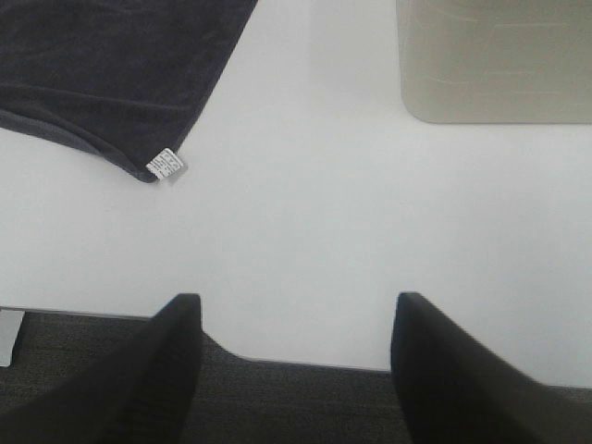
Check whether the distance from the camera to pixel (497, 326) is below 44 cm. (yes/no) Yes
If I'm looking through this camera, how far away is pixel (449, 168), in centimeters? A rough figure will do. 41 cm
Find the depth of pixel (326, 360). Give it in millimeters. 346 mm
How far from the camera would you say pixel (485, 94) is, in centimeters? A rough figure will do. 37 cm
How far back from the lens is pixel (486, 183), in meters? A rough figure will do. 0.40 m
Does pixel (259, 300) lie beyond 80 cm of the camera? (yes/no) No
